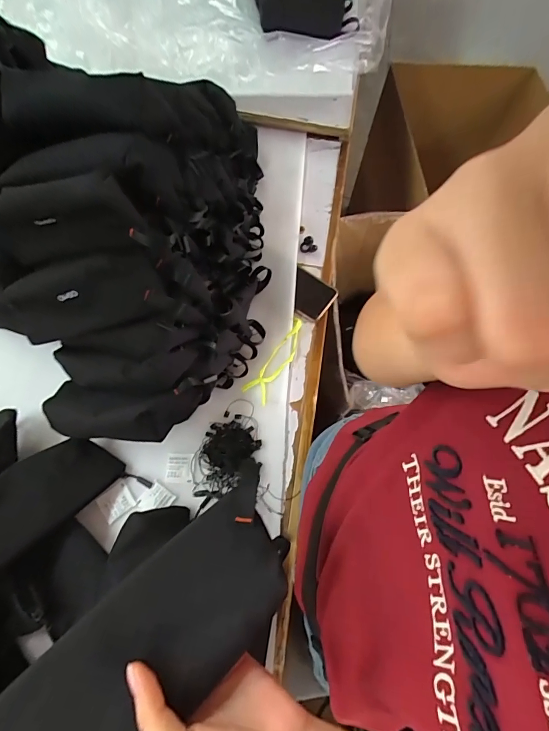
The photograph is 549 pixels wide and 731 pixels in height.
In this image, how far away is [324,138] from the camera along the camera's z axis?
0.752 metres

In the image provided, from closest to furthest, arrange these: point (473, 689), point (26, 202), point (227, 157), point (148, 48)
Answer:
1. point (473, 689)
2. point (26, 202)
3. point (227, 157)
4. point (148, 48)

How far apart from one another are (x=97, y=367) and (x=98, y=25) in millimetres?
685

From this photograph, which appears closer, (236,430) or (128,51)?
(236,430)

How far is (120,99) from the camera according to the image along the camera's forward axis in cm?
37.3

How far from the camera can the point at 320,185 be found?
0.717 meters

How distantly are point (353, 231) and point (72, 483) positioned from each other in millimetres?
791

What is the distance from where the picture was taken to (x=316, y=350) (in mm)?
621

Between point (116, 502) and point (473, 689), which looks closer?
point (473, 689)

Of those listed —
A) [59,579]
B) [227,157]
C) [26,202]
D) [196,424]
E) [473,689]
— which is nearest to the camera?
[473,689]

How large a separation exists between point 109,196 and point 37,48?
0.283 metres

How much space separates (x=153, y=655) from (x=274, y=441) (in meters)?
0.337

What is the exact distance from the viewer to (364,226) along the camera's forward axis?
0.922m

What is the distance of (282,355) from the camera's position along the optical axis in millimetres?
592

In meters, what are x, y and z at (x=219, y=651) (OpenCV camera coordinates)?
(-0.036, 0.183, 0.240)

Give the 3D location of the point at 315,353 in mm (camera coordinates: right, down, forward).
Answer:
(68, -20, 621)

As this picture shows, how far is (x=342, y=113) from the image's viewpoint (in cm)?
70.3

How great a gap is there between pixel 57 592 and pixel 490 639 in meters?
0.448

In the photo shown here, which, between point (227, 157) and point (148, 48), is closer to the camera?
point (227, 157)

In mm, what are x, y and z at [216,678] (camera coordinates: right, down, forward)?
(-37, 199, 237)

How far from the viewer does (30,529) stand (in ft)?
1.424

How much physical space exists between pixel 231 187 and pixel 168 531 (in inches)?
18.64

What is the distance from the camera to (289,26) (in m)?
0.680
